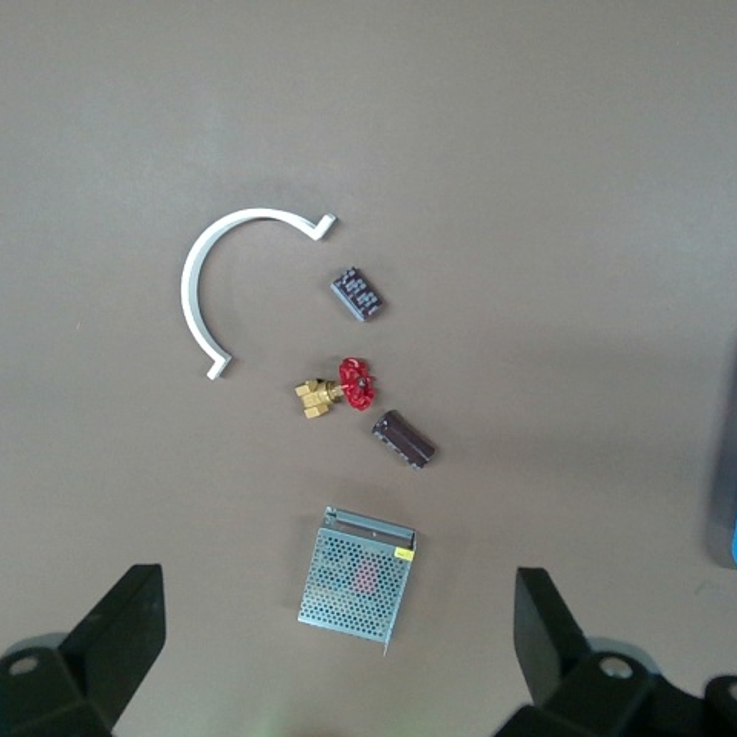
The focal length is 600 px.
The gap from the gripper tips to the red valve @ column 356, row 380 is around 16.0 inches.
